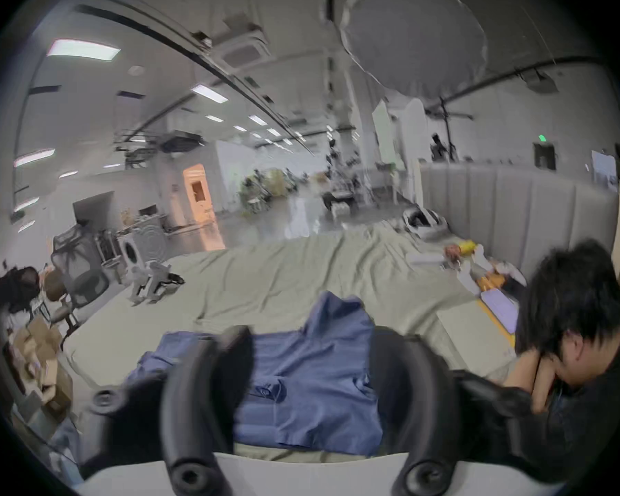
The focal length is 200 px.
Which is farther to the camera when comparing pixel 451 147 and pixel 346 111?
pixel 346 111

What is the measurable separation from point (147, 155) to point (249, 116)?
14.194 feet

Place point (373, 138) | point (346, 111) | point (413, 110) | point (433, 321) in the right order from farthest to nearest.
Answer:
point (346, 111) → point (373, 138) → point (413, 110) → point (433, 321)

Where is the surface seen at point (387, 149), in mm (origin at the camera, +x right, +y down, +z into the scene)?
(1648, -2083, 3600)

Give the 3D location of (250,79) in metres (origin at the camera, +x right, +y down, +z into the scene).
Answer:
(-2.234, -6.334, 5.348)

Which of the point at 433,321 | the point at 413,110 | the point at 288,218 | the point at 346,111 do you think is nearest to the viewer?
the point at 433,321

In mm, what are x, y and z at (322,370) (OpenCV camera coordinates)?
(25, 254, 353)

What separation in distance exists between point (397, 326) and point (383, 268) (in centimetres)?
29.1

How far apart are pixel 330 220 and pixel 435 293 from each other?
10.104ft

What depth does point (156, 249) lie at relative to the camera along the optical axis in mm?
2302

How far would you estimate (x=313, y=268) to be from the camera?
2.575ft

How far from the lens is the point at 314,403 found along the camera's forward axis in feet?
0.922

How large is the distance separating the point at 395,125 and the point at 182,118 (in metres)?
7.263

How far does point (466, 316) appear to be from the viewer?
37.3 cm

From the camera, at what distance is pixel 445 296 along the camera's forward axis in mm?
462

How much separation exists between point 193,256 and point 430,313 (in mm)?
1434

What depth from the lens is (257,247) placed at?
1165 mm

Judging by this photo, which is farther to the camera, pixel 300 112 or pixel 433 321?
pixel 300 112

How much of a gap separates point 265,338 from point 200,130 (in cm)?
835.7

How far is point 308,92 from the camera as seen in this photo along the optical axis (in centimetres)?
608.7

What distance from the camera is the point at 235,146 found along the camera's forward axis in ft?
21.679

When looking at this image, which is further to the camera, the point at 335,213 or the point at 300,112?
the point at 300,112

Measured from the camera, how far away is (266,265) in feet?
2.954
